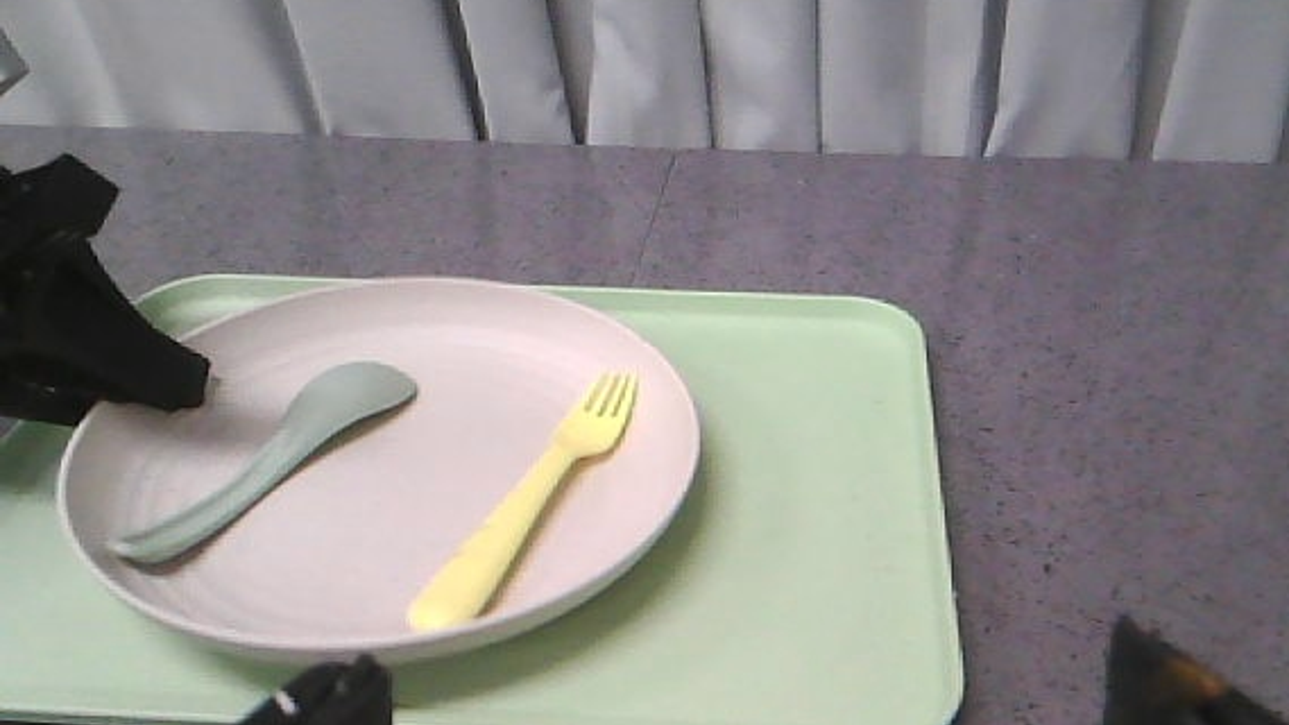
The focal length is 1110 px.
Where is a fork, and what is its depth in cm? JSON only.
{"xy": [461, 590], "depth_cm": 38.6}
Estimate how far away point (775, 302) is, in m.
0.54
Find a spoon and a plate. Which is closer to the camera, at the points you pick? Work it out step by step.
Spoon: at (350, 393), depth ≈ 47.4 cm
Plate: at (313, 578), depth ≈ 40.2 cm
Comparison: 40.2 < 47.4
Closer: plate
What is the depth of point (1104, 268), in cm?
58.2
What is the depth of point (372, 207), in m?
0.65
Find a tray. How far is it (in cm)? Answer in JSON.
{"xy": [782, 630], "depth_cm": 38.0}
